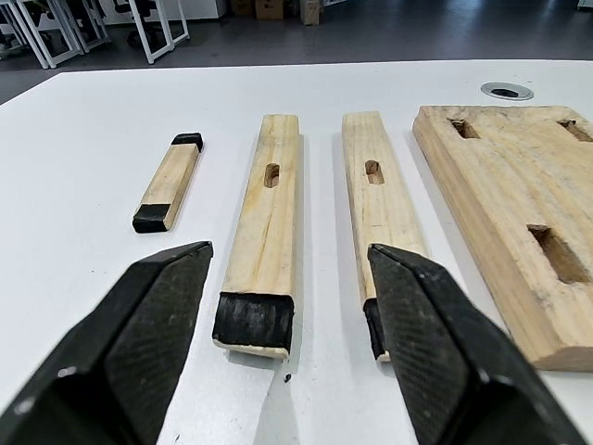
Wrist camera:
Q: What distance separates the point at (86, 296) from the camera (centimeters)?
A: 16.6 centimeters
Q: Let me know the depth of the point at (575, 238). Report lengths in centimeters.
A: 14.4 centimeters
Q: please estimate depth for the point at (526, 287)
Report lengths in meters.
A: 0.127 meters
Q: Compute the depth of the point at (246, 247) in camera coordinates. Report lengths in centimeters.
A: 15.3 centimeters
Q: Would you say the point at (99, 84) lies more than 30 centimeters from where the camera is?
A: Yes
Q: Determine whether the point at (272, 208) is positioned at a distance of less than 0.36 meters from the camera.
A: Yes
